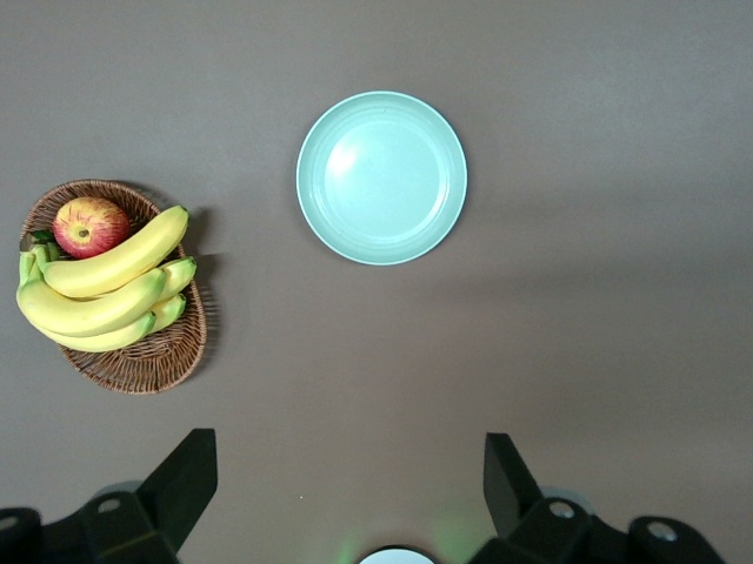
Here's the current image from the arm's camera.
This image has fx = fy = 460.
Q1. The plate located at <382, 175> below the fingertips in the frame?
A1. No.

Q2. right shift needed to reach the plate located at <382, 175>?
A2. yes

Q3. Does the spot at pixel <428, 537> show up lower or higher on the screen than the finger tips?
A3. Lower.

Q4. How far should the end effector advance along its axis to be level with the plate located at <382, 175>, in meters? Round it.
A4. 0.40 meters.

